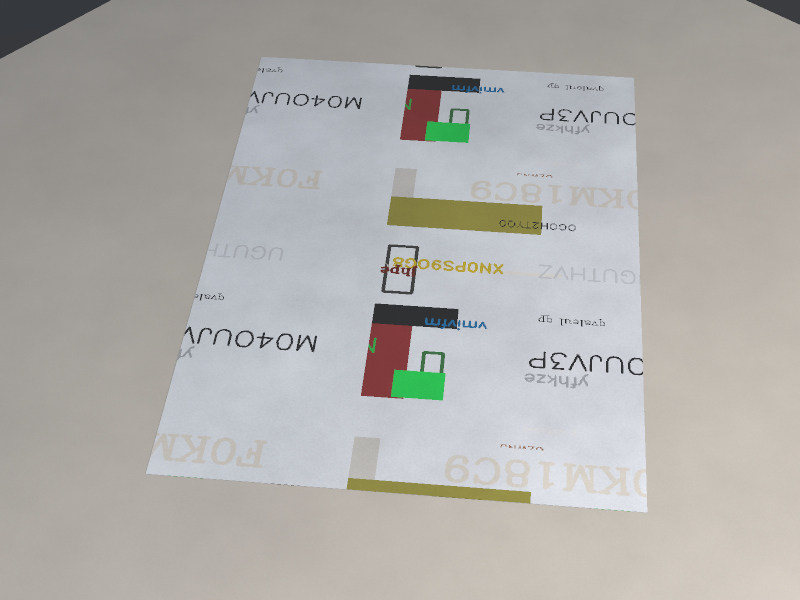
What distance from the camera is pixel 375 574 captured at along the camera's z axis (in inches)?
22.16

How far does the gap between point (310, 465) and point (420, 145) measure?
0.715 feet

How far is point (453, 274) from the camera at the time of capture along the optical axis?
68.1 centimetres

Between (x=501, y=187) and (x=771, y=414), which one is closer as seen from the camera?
(x=771, y=414)

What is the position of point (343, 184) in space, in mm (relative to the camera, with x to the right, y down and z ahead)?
(-29, -59, 727)

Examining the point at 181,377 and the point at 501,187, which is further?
the point at 501,187

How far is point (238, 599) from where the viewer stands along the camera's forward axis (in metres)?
0.555

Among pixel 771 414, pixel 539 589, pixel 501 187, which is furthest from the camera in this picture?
pixel 501 187

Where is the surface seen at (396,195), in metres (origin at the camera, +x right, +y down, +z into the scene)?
(-0.002, -0.053, 0.721)

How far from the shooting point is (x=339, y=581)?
561 millimetres

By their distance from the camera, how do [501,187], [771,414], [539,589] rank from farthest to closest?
[501,187] > [771,414] > [539,589]

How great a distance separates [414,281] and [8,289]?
7.61 inches

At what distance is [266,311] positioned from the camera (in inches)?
26.15

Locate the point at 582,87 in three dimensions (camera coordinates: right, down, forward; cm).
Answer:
(10.1, -11.7, 78.4)

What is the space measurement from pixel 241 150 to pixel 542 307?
0.190 m

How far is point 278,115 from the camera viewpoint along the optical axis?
0.767m

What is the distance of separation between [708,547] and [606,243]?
180 millimetres

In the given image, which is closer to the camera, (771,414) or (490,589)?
(490,589)

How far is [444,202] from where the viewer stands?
0.718m

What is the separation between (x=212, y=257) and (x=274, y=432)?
0.115 meters

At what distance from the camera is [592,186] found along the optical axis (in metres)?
0.726

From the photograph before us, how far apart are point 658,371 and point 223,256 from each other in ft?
0.707

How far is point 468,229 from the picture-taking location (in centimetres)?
70.3
